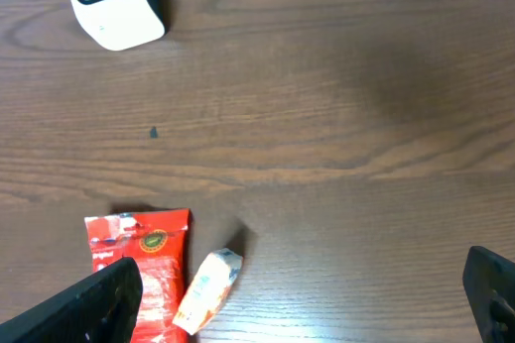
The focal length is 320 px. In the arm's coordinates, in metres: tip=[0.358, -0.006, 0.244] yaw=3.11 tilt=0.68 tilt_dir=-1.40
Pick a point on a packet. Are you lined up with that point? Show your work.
Packet: at (140, 235)
Going straight down, the gripper lands at: (333, 253)
Gap right in the image ≈ -0.206 m
Gap up in the image ≈ 0.016 m
Image right, in the arm's axes = (cos(yaw), sin(yaw)) = (cos(3.11), sin(3.11)) = (-1.000, 0.032)
Image up, in the arm's axes = (-sin(yaw), cos(yaw)) = (-0.032, -1.000)
Move = gap right × image right + gap up × image up = -0.206 × (-1.000, 0.032) + 0.016 × (-0.032, -1.000) = (0.205, -0.023) m
Target = tip + move = (0.358, -0.006) + (0.205, -0.023) = (0.563, -0.029) m
Distance to move = √(0.205² + (-0.023)²) = 0.206 m
Lined up (within 0.02 m)? 0.206 ≥ 0.02, so no
